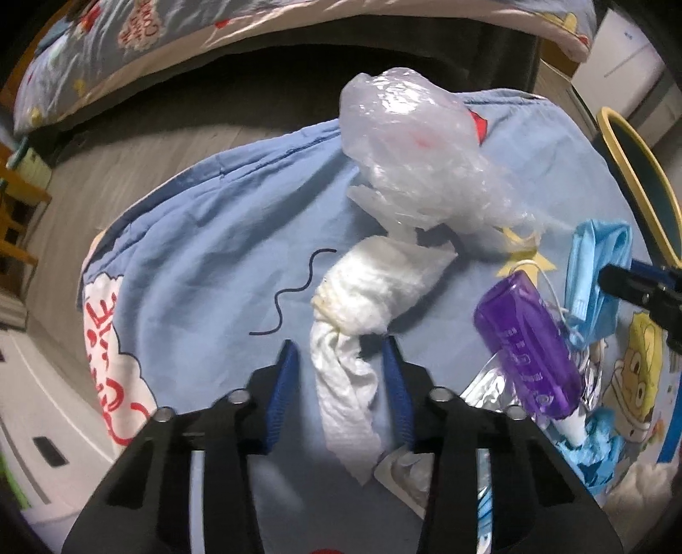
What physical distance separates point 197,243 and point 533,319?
0.580 ft

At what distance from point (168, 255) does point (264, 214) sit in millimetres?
61

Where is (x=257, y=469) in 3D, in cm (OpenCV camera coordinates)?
(-4.4, 9.9, 10.7)

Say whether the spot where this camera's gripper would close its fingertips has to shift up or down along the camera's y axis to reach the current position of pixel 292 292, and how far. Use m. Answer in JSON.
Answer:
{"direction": "up", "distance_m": 0.030}

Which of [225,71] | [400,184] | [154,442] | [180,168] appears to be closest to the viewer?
[154,442]

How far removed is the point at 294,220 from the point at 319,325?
60 mm

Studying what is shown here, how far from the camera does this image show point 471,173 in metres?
0.09

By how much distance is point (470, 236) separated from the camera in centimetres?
13.1

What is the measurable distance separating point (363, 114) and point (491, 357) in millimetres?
130

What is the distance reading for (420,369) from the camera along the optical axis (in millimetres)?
94

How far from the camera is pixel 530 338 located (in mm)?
101

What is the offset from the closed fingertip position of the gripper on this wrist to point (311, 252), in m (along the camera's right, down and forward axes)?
(-0.015, -0.050, 0.003)

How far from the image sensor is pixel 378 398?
119mm

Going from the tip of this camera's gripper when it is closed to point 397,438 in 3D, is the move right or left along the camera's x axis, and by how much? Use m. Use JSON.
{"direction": "right", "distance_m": 0.028}

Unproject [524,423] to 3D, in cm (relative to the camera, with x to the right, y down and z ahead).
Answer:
(5.7, 4.4, 5.8)

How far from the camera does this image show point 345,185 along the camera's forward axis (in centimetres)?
13.8

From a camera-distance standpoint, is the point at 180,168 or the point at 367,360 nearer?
the point at 367,360

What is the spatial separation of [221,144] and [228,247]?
45.5cm

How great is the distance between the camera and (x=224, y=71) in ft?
1.69

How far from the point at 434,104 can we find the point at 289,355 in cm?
11.5

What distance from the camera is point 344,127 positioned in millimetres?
80

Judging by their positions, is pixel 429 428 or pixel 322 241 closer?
pixel 429 428

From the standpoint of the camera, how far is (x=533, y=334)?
0.328 ft

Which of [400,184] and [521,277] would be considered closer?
[400,184]

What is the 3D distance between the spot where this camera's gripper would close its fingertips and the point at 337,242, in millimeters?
55

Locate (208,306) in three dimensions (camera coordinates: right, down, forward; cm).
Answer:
(-7.0, 1.3, 12.6)

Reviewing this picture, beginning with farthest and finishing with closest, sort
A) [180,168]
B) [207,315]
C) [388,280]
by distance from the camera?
[180,168], [207,315], [388,280]
